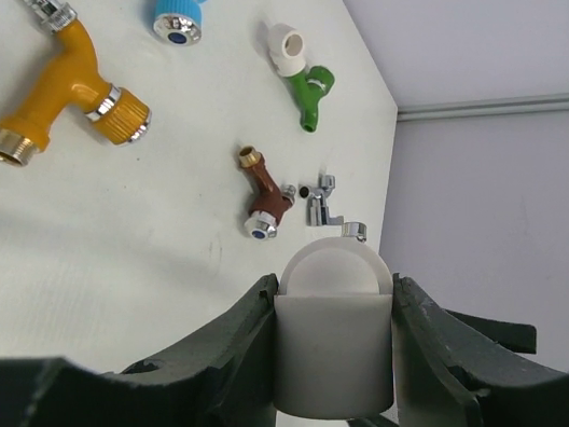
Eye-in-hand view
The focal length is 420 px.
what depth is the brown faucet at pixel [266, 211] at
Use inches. 18.9 inches
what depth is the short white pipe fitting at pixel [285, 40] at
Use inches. 18.7 inches
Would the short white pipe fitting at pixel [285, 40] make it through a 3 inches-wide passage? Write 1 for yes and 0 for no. 1
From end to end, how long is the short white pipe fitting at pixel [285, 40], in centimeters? 5.9 centimeters
